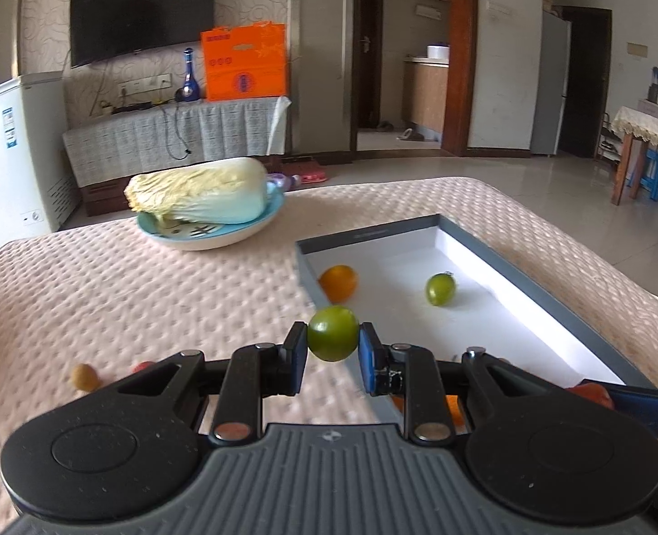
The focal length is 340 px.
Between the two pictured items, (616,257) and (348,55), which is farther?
(348,55)

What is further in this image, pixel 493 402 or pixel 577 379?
pixel 577 379

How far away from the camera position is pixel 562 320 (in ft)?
0.756

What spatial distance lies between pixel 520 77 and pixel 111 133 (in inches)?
120.21

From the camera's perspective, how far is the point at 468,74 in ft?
6.950

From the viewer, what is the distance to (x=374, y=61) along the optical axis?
9.809 ft

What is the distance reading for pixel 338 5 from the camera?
64.61 inches

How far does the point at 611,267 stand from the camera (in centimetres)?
34.6

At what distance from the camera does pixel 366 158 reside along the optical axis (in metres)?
2.389

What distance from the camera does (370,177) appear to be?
6.749 ft

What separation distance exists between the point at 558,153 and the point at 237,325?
413.5cm

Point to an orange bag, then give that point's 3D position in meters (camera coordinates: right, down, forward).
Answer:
[244,62], at (-0.411, -0.973, 1.374)

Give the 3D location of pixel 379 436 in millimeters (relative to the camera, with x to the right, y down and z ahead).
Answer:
(9, 32, 58)

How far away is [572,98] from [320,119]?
9.994 feet

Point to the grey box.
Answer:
(505, 321)

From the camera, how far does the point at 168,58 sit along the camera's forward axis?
1549 millimetres

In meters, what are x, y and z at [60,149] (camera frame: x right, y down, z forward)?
(-1.513, -0.634, 1.368)

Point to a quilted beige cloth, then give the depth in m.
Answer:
(130, 294), 0.315 m

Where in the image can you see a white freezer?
(12,149)

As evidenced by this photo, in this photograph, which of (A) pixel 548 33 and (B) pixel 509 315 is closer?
(B) pixel 509 315

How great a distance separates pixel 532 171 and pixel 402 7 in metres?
2.140

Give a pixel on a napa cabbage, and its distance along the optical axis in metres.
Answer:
(198, 190), 0.386 metres

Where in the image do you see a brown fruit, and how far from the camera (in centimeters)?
(84,376), 20.1 centimeters
